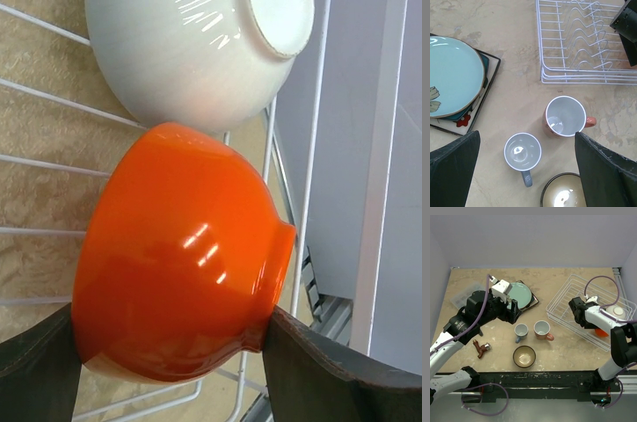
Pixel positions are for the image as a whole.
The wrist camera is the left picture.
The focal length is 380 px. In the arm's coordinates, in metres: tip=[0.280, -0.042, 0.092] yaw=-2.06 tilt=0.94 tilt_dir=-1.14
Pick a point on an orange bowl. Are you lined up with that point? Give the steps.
Orange bowl: at (180, 255)
Spot straight below the gripper: (174, 310)
Offset right in the picture ≈ -0.021 m
Offset up in the picture ≈ 0.026 m
Picture right, in the arm's axes = (cos(yaw), sin(yaw)) = (cos(-2.06), sin(-2.06)) = (-0.470, -0.883)
Picture up, in the arm's axes = (-sin(yaw), cos(yaw)) = (0.883, -0.470)
Move = offset right × picture right + offset up × picture up = -0.021 × (-0.470, -0.883) + 0.026 × (0.883, -0.470) = (0.033, 0.006) m
New position = tip + move = (0.280, -0.042) + (0.033, 0.006) = (0.313, -0.036) m
Length of the move = √(0.033² + 0.006²) = 0.034 m
Lined up (within 0.02 m)? 0.034 ≥ 0.02, so no
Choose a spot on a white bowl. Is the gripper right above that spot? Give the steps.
White bowl: at (196, 52)
Spot straight below the gripper: (174, 310)
Offset right in the picture ≈ 0.015 m
Offset up in the picture ≈ 0.102 m
Picture right, in the arm's axes = (cos(yaw), sin(yaw)) = (cos(-2.06), sin(-2.06)) = (-0.470, -0.883)
Picture up, in the arm's axes = (-sin(yaw), cos(yaw)) = (0.883, -0.470)
Move = offset right × picture right + offset up × picture up = 0.015 × (-0.470, -0.883) + 0.102 × (0.883, -0.470) = (0.083, -0.061) m
New position = tip + move = (0.280, -0.042) + (0.083, -0.061) = (0.363, -0.103) m
Length of the move = √(0.083² + (-0.061)²) = 0.103 m
Lined up (within 0.02 m)? 0.103 ≥ 0.02, so no
